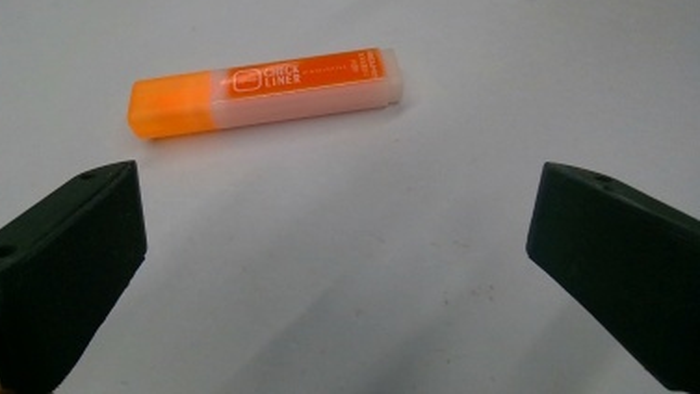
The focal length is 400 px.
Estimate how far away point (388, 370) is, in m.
0.126
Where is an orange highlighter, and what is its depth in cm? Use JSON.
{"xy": [223, 99], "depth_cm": 16.9}
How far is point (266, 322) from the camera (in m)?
0.138
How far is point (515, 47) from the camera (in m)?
0.184
